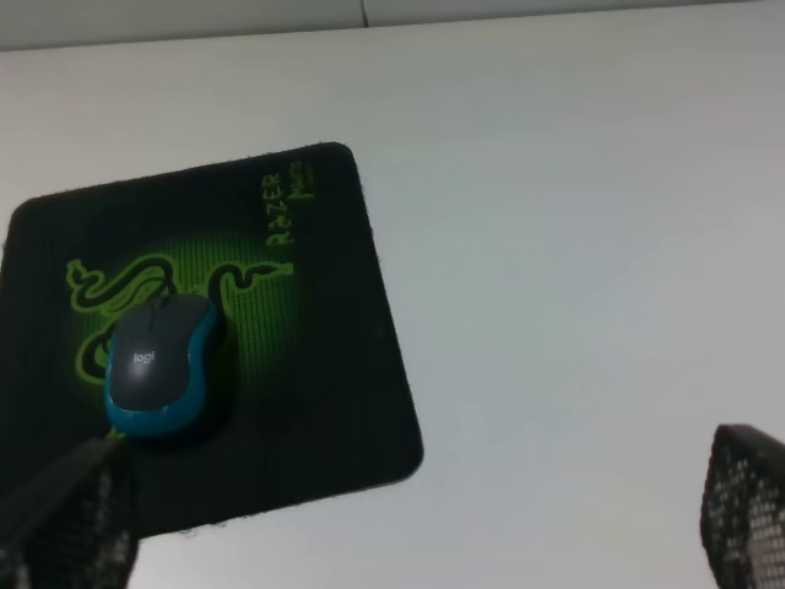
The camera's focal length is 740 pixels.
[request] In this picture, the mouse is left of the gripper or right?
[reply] left
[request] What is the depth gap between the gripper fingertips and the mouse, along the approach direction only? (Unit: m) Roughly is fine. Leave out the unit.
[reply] 0.27
